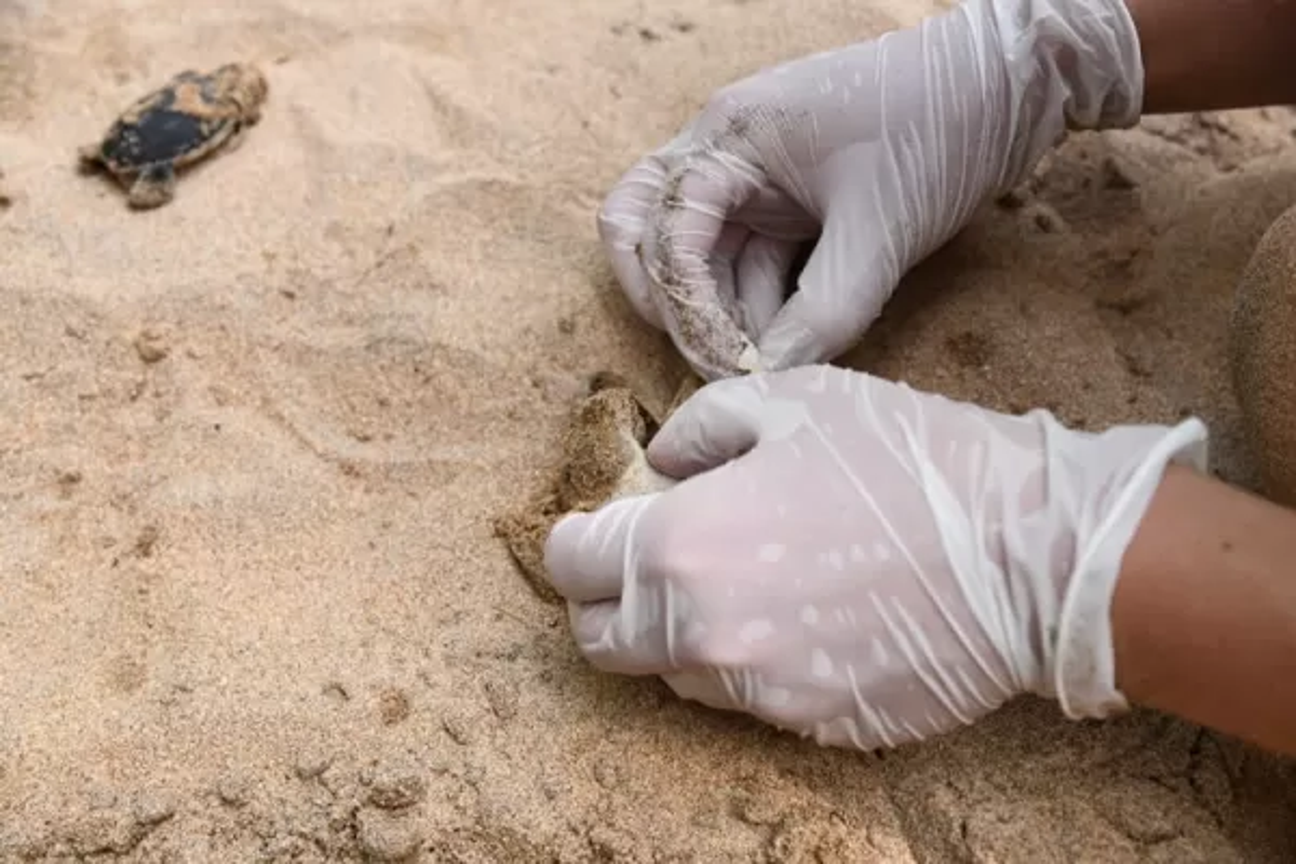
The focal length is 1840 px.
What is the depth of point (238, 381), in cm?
52.0
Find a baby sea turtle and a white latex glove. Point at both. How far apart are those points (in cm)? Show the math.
Baby sea turtle: at (178, 128), depth ~ 58.2 cm
White latex glove: at (865, 556), depth ~ 42.7 cm
Difference in the image plane ~ 23.5 cm
Depth difference = 58.2 - 42.7 = 15.5 cm
Straight-line distance = sqrt(difference in the image plane**2 + depth difference**2) = sqrt(23.5**2 + 15.5**2) = 28.2 cm
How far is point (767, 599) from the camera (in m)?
0.427
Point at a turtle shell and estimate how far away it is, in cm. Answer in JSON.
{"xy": [169, 126], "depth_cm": 58.4}
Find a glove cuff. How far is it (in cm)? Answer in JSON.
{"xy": [1104, 567], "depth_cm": 41.3}
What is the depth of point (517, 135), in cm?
59.7
